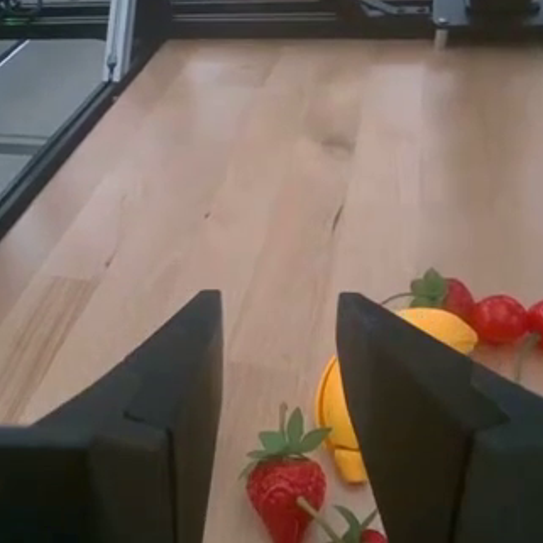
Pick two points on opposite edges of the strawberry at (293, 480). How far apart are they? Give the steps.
Real size ≈ 3.3 cm
Edge pixels: (251, 458), (324, 497)
Size in the image = √((324 - 251)² + (497 - 458)²) = 83 px
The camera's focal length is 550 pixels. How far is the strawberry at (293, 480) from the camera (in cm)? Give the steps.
Depth = focal length · real size / size in the image = 550 · 3.3 / 83 = 21.9 cm
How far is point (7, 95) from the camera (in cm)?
253.7
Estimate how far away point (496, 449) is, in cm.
5.6
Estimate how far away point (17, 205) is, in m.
0.43
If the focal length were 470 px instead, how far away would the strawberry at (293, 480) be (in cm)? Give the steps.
Depth = focal length · real size / size in the image = 470 · 3.3 / 83 = 18.7 cm
